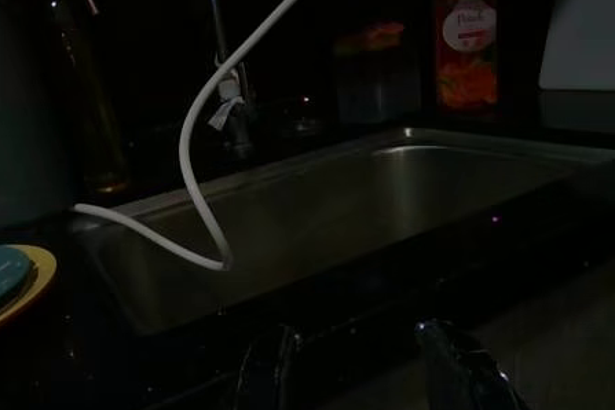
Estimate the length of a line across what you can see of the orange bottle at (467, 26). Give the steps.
True size ≈ 8.6 cm
Edge pixels: (435, 26), (495, 26)
Size in pixels = 495 − 435 = 60 px
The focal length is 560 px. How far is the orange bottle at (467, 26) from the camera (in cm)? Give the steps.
Depth = focal length × true size / size in pixels = 560 × 8.6 / 60 = 80.3 cm
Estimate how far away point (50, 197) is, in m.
0.61
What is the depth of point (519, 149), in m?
0.70
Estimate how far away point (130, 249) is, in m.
0.64
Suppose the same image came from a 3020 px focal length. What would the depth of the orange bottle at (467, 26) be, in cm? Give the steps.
Depth = focal length × true size / size in pixels = 3020 × 8.6 / 60 = 432.9 cm
